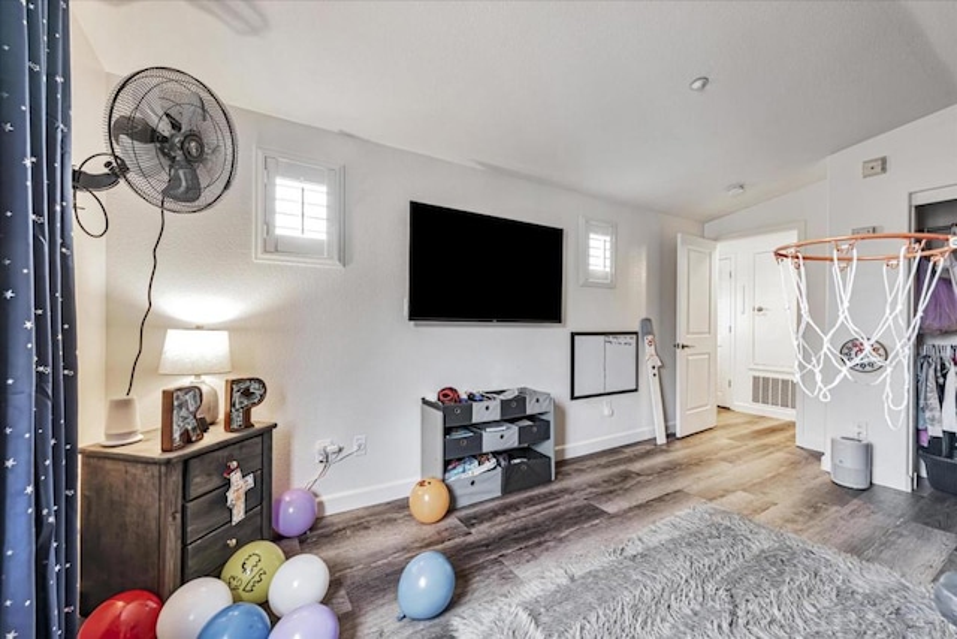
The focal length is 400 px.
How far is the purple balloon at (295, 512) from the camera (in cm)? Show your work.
Opposite edges: (295, 488), (295, 537)
Actual size ≈ 26.4 cm
Size in pixels = 537 − 488 = 49 px
Depth = focal length × actual size / size in pixels = 400 × 26.4 / 49 = 215.5 cm
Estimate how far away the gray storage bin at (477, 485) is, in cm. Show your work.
Opposite edges: (450, 494), (503, 481)
Actual size ≈ 35.1 cm
Size in pixels = √((503 − 450)² + (494 − 481)²) = 55 px
Depth = focal length × actual size / size in pixels = 400 × 35.1 / 55 = 255.3 cm
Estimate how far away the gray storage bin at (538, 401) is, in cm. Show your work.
Opposite edges: (521, 388), (552, 410)
Actual size ≈ 28.0 cm
Size in pixels = √((552 − 521)² + (410 − 388)²) = 38 px
Depth = focal length × actual size / size in pixels = 400 × 28.0 / 38 = 294.7 cm
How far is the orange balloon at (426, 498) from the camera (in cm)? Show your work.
Opposite edges: (428, 478), (428, 524)
Actual size ≈ 27.1 cm
Size in pixels = 524 − 478 = 46 px
Depth = focal length × actual size / size in pixels = 400 × 27.1 / 46 = 235.7 cm
